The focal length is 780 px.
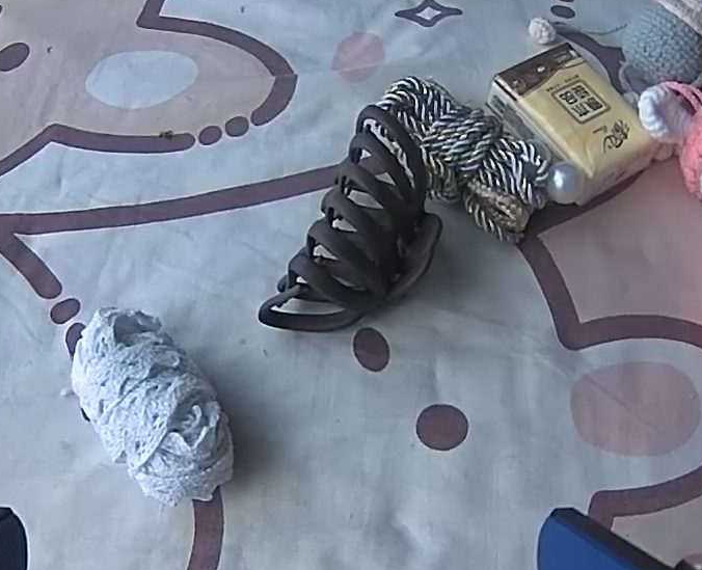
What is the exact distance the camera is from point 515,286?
34.8 centimetres

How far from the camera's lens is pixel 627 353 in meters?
0.333

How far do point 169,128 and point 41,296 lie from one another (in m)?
0.112

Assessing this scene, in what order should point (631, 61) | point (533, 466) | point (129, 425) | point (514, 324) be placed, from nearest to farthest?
point (129, 425), point (533, 466), point (514, 324), point (631, 61)

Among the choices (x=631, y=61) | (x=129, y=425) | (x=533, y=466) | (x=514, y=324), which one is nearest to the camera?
(x=129, y=425)

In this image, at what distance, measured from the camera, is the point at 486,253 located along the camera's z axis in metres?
0.356

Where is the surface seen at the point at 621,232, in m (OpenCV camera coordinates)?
(0.132, -0.027, 0.363)

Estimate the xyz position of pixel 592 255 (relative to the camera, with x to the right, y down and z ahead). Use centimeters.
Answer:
(11.5, -1.5, 35.6)

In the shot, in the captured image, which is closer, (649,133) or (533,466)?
(533,466)

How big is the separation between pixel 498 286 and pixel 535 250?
0.027 m

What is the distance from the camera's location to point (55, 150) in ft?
1.296

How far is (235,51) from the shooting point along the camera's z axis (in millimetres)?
421

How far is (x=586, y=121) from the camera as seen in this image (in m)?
0.361

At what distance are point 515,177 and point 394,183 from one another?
0.205 feet

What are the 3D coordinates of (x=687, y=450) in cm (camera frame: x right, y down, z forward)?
(14.9, 7.0, 31.3)

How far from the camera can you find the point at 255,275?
0.353m

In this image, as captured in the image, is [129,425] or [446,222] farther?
[446,222]

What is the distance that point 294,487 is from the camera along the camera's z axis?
307 mm

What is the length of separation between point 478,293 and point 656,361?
8.8 cm

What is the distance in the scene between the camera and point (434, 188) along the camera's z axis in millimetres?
350

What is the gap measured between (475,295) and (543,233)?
0.161 ft

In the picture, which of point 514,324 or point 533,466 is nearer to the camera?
point 533,466

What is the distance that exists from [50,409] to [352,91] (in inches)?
8.56
